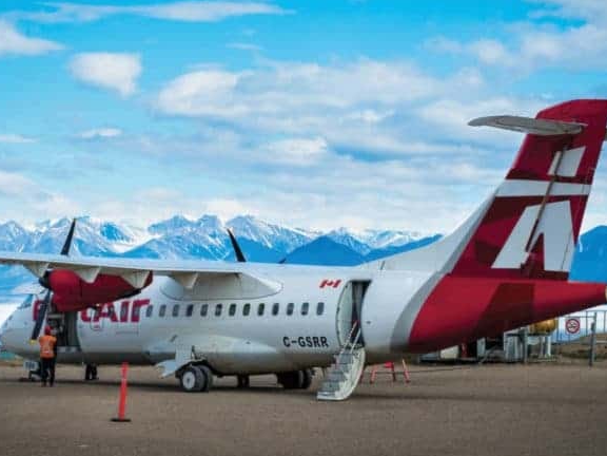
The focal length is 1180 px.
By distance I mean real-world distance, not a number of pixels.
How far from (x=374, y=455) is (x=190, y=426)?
4758mm

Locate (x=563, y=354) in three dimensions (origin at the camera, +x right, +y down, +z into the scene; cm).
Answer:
(1245, 604, 5651)

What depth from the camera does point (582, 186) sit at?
2313cm

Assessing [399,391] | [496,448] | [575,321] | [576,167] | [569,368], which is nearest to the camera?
[496,448]

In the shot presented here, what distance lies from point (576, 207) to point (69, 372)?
23346 millimetres

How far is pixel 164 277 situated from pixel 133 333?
167 centimetres

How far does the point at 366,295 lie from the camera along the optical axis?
84.4ft

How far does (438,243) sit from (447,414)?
447cm

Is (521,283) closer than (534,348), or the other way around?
(521,283)

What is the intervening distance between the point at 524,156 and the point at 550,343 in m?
31.2

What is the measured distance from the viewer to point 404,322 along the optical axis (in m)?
24.9

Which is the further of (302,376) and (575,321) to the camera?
(575,321)

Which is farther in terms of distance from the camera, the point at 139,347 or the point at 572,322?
the point at 572,322

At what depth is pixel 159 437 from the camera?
1810cm

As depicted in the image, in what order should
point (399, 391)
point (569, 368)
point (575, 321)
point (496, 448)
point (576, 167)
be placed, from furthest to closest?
point (575, 321)
point (569, 368)
point (399, 391)
point (576, 167)
point (496, 448)

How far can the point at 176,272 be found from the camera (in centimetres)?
2857

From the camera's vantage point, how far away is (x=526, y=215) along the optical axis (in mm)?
23640

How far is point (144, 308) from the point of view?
30218 millimetres

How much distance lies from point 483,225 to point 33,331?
47.8ft

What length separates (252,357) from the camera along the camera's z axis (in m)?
27.6

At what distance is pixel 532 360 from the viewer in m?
50.0

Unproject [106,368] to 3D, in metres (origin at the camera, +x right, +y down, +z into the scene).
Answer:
(-7.70, 5.51, 46.31)

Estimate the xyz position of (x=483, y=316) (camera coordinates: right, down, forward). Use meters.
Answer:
(3.62, 1.77, 23.74)
